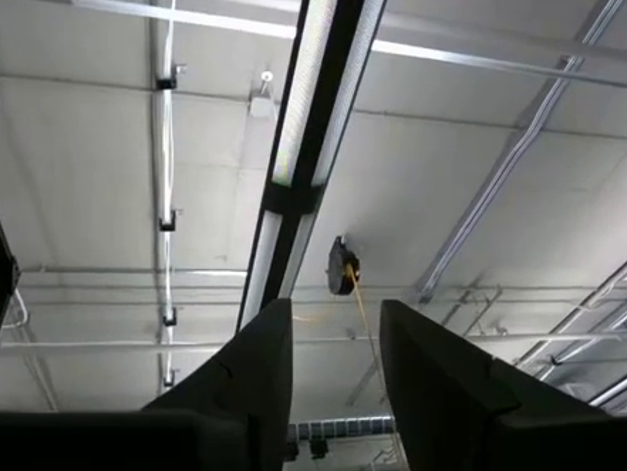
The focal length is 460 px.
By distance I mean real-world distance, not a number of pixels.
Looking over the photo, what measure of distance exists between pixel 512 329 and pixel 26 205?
409.7cm

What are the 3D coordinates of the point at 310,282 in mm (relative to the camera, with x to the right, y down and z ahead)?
(-26, 347, 3396)

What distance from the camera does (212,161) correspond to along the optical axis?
2486mm

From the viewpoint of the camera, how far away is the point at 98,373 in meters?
3.770

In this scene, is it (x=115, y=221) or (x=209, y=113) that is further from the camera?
(x=115, y=221)

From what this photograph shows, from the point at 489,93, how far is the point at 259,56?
1.234 meters

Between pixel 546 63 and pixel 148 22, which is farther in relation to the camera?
pixel 546 63

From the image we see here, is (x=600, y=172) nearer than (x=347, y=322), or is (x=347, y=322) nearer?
(x=600, y=172)

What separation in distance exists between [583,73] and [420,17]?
0.972 meters

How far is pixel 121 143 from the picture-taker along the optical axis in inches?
90.38

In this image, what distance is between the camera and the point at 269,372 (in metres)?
0.068

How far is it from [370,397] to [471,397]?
16.532 ft

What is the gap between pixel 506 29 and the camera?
2.165 meters

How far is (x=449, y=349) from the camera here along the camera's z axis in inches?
3.05

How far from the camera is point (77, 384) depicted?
12.595ft

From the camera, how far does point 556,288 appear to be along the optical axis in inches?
156.89

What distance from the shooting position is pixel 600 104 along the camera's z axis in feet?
8.658

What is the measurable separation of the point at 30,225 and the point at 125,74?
3.918 feet

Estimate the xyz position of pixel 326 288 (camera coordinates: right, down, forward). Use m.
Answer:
(0.091, 0.397, 3.472)

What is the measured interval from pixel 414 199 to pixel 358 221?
14.88 inches

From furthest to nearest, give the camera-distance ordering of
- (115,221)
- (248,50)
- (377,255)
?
(377,255) → (115,221) → (248,50)

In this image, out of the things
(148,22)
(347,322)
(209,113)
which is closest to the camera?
(148,22)

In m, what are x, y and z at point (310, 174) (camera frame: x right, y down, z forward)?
(-0.012, -0.213, 1.606)
